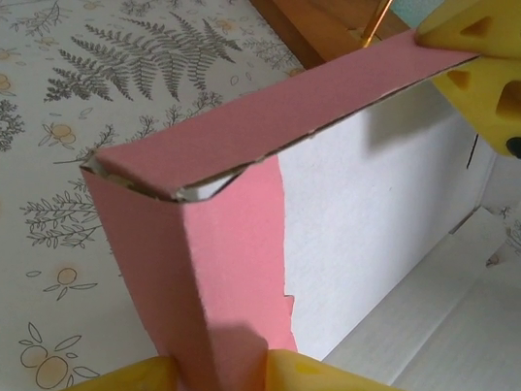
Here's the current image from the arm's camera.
With respect to the fingertips, the wooden block at column 321, row 31 shows up on the right side of the frame.
Side of the paper box at column 310, row 189 the gripper is on (as seen in the image): left
toward the wooden block at column 321, row 31, the camera-relative depth direction for the paper box at column 310, row 189: farther
the on-screen vertical direction for getting the paper box at column 310, row 189 to the wooden block at column 321, row 31 is up
